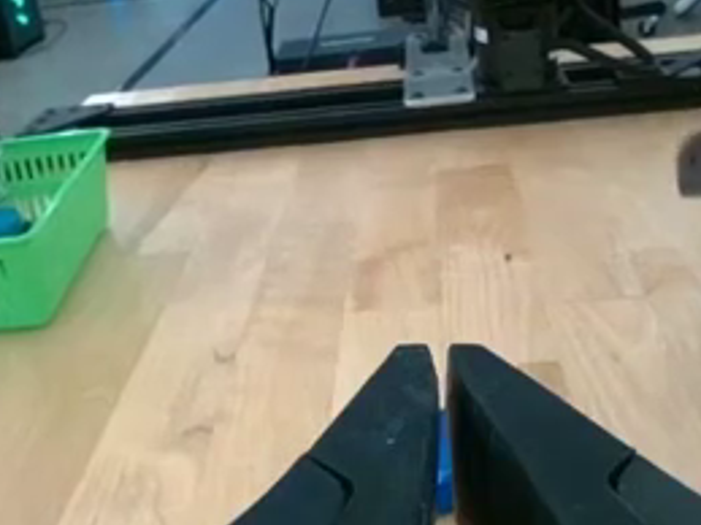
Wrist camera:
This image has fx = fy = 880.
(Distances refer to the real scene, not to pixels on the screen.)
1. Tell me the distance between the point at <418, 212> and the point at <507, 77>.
16.3 centimetres
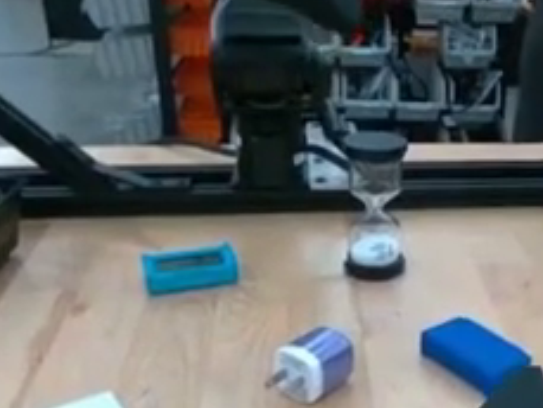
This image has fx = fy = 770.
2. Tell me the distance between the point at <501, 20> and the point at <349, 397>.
188.0 centimetres
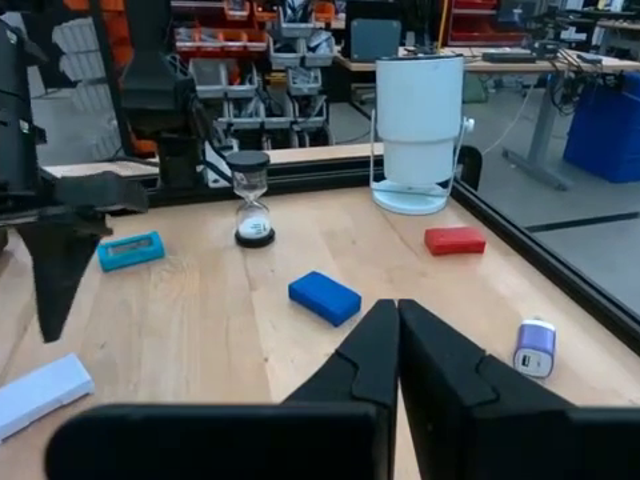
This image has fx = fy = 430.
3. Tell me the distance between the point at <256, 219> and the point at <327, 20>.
182.8 centimetres
